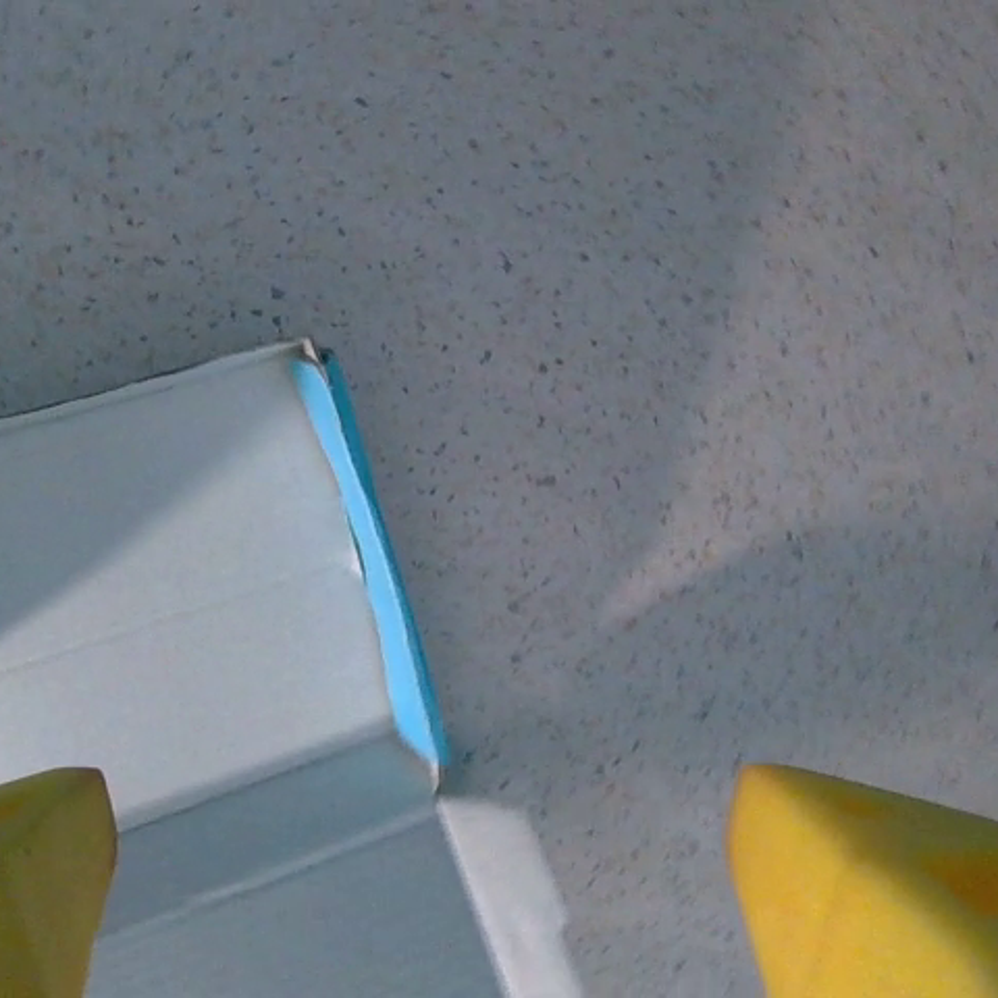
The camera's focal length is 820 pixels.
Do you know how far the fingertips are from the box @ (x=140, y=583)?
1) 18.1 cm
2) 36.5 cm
1)
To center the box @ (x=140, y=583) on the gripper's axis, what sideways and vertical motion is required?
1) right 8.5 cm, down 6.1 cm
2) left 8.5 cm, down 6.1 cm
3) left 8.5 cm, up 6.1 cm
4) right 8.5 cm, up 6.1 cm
2)
